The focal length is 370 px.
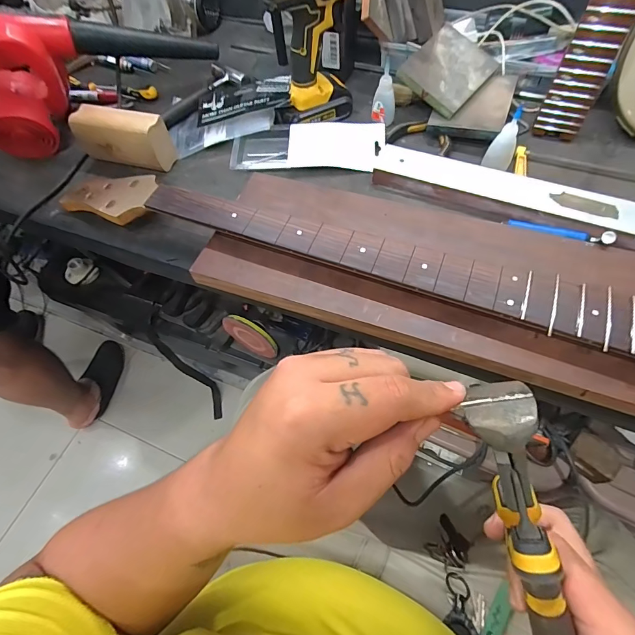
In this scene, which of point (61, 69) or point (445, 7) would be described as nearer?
point (61, 69)

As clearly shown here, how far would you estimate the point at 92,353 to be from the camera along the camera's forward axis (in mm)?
1270

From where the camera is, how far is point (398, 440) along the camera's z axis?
0.175 m

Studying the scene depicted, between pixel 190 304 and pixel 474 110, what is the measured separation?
65.7 centimetres

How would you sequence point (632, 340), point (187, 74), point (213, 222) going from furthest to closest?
1. point (187, 74)
2. point (213, 222)
3. point (632, 340)

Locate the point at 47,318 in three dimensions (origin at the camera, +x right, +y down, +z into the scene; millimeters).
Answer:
(-961, 3, 1302)

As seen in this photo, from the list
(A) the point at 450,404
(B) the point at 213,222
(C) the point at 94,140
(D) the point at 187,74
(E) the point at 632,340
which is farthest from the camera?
(D) the point at 187,74

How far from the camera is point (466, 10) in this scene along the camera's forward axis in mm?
585

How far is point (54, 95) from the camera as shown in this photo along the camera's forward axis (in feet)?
1.655

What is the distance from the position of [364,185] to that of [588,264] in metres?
0.276

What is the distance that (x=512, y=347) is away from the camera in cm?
34.8

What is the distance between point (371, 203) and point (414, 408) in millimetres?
338

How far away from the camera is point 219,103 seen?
0.554 metres

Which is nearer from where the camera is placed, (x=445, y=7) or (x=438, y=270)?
(x=438, y=270)

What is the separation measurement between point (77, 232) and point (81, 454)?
983mm

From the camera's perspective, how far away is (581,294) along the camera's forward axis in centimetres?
33.8

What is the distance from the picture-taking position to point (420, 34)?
578 millimetres

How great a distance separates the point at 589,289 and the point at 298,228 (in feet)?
0.949

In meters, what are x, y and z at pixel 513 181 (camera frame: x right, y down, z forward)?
(0.240, -0.168, 0.449)

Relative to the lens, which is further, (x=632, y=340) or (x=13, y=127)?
(x=13, y=127)

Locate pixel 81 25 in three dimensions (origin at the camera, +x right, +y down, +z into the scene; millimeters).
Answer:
(-324, -401, 502)

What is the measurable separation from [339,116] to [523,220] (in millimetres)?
310

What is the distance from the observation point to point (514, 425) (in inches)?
6.47
